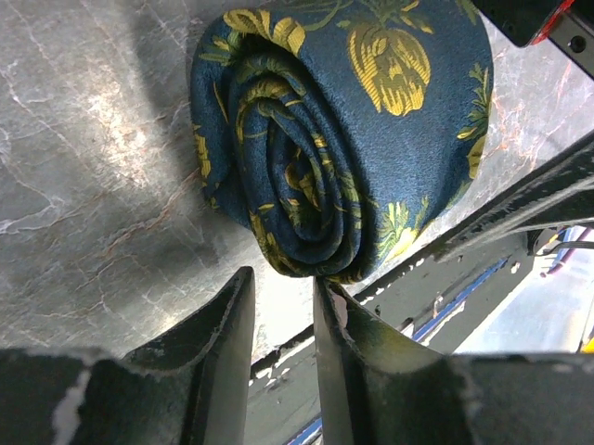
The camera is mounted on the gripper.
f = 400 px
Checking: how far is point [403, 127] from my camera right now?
0.094 m

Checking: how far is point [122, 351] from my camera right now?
0.134 m

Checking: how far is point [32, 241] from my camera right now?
0.106 m

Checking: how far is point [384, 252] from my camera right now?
0.103 m

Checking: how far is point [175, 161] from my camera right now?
0.128 m

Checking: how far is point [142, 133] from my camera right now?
0.118 m

